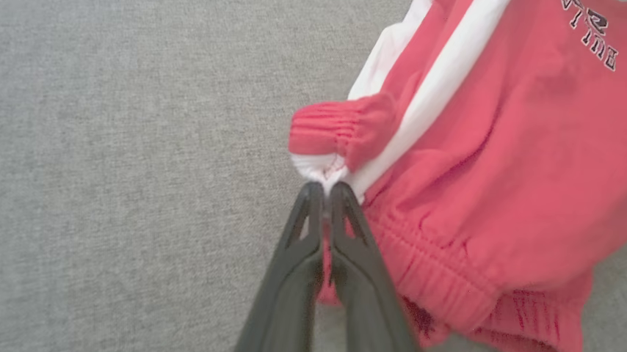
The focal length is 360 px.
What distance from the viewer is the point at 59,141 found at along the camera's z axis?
141 millimetres

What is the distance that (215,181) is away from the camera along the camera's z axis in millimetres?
144

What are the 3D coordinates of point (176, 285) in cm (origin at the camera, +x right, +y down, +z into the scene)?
(-4.6, 3.7, 12.4)

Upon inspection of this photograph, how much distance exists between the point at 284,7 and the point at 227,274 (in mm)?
155

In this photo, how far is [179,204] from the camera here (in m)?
0.137

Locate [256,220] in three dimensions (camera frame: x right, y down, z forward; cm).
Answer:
(-2.2, 1.7, 13.9)

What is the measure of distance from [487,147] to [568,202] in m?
0.036

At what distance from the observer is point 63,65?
0.523 ft

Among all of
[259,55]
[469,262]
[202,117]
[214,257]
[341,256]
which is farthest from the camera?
[259,55]

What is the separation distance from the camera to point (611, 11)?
0.721 feet

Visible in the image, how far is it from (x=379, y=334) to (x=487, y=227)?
0.067 meters

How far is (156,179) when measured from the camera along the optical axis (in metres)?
0.140

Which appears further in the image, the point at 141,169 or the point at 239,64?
the point at 239,64

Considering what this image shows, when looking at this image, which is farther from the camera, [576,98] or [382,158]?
[576,98]

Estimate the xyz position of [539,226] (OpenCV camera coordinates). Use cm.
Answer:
(7.6, 1.7, 11.7)

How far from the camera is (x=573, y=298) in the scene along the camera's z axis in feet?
0.411

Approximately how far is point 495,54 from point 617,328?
0.429ft

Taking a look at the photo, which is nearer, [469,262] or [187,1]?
[469,262]

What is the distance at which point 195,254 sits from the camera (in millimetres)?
130

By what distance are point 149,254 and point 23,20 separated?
14.0 cm

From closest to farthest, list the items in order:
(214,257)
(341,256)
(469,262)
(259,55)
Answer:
(341,256) → (469,262) → (214,257) → (259,55)

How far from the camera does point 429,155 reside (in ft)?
0.385
